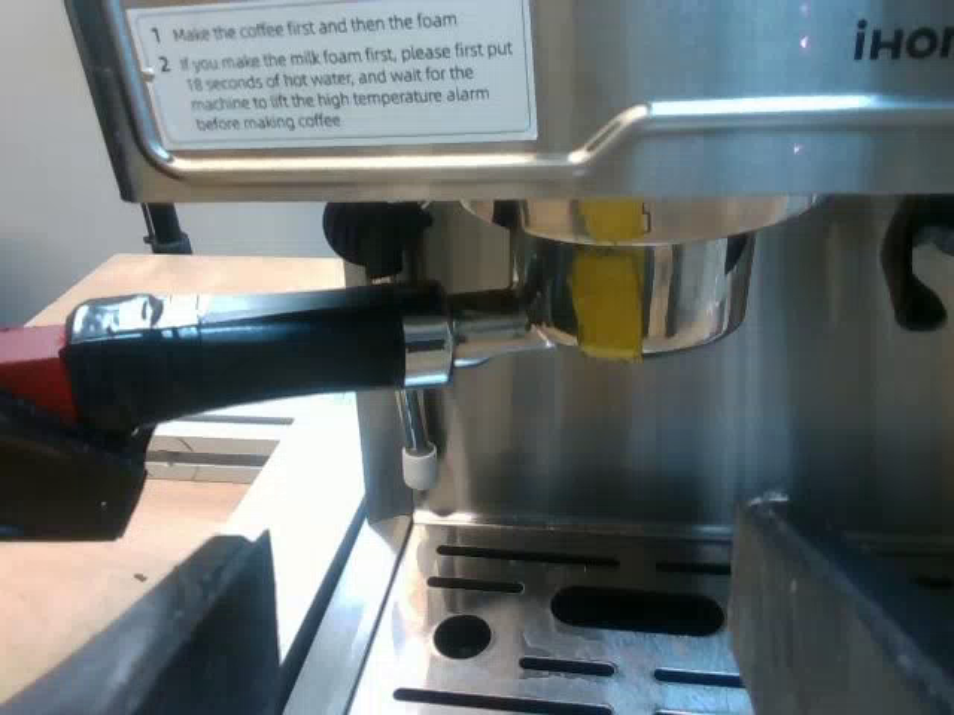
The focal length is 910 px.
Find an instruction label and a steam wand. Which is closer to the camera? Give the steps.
Instruction label: pixel (336, 67), depth ≈ 15.6 cm
Steam wand: pixel (413, 432), depth ≈ 32.4 cm
Compare the depths: 15.6 < 32.4
Closer: instruction label
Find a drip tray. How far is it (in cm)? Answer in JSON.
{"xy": [596, 596], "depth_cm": 31.1}
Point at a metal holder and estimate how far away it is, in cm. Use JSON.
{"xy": [641, 298], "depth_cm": 20.9}
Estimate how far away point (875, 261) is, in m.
0.275
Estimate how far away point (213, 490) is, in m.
0.470
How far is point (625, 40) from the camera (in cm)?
14.7
